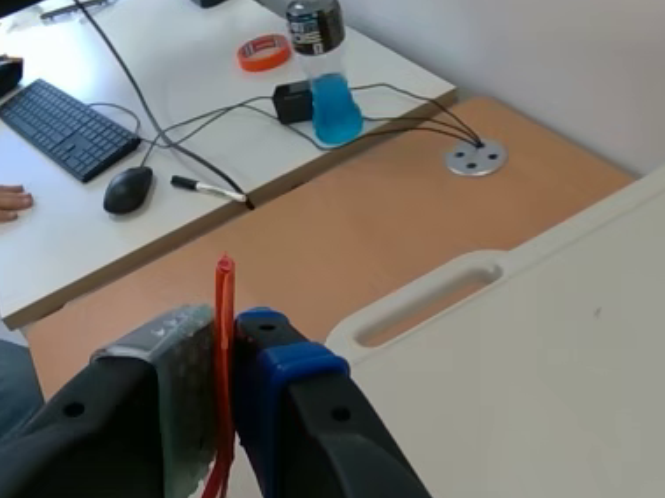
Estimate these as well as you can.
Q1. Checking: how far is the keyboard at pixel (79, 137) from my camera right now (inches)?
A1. 43.7

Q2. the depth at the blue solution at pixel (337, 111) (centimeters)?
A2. 93.6

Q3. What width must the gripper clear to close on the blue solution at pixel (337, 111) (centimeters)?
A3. 6.1

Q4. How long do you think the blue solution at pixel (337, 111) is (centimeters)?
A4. 9.2

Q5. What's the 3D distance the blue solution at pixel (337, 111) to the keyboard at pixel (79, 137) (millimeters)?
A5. 443

